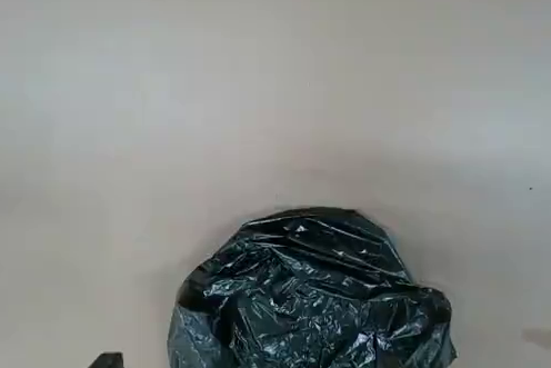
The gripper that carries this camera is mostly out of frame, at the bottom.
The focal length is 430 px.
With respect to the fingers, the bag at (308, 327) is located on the right.
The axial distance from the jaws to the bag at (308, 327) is 36.1cm.
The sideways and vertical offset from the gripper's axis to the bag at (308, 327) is 4.1cm to the right and 12.5cm down.
